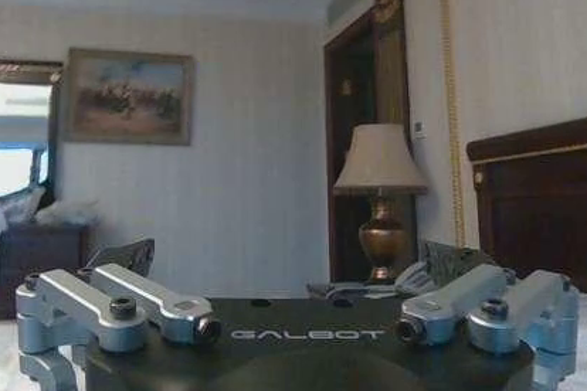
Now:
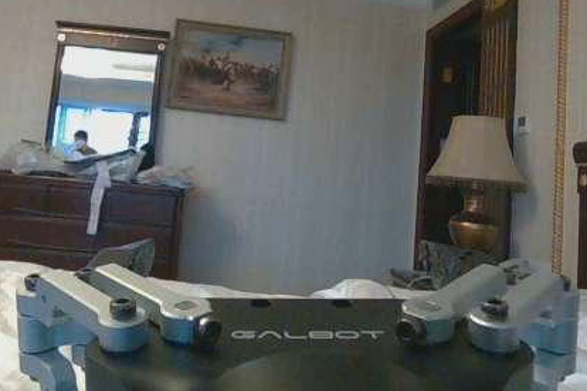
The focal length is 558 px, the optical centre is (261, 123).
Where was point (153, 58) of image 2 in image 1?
[47, 90]
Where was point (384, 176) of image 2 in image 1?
[295, 192]
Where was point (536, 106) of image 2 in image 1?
[430, 111]
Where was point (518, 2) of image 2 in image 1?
[404, 13]
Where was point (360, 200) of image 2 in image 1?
[273, 218]
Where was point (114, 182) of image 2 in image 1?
[10, 224]
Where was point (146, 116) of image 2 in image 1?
[44, 152]
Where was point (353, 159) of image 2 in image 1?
[263, 178]
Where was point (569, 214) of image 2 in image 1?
[469, 211]
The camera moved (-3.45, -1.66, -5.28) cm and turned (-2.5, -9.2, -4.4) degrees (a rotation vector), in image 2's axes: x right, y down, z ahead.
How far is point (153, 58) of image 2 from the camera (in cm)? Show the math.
Match in image 1: (47, 90)
Lens distortion: small
Corrected for the turn = (47, 90) rotated by (2.5, 9.2, 4.4) degrees = (148, 55)
Parallax in x = 148 − 153 = -5 px, too small to triangulate
Depth by eye ≈ 372.5 cm
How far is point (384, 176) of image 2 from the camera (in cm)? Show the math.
Match in image 1: (295, 192)
Lens distortion: small
Corrected for the turn = (295, 192) rotated by (2.5, 9.2, 4.4) degrees = (382, 175)
Parallax in x = 382 − 384 = -2 px, too small to triangulate
Depth by eye ≈ 383.5 cm
